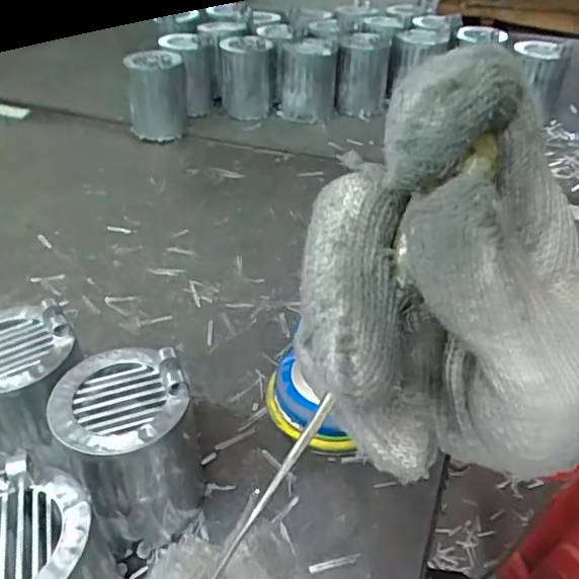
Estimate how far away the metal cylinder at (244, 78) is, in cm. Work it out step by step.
Edge pixels: (246, 35), (249, 120)
Physical size ≈ 14.9 cm
Apparent size = √((249 − 246)² + (120 − 35)²) = 85 px
Focal length ≈ 560 px
Distance = focal length × physical size ÷ apparent size = 560 × 14.9 ÷ 85 = 98.2 cm
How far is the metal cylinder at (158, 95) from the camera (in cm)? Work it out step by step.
Edge pixels: (151, 50), (163, 142)
Physical size ≈ 14.8 cm
Apparent size = √((163 − 151)² + (142 − 50)²) = 93 px
Distance = focal length × physical size ÷ apparent size = 560 × 14.8 ÷ 93 = 89.1 cm
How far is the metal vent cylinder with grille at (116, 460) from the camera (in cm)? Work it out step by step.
Edge pixels: (127, 348), (127, 547)
Physical size ≈ 13.7 cm
Apparent size = 547 − 348 = 199 px
Distance = focal length × physical size ÷ apparent size = 560 × 13.7 ÷ 199 = 38.6 cm
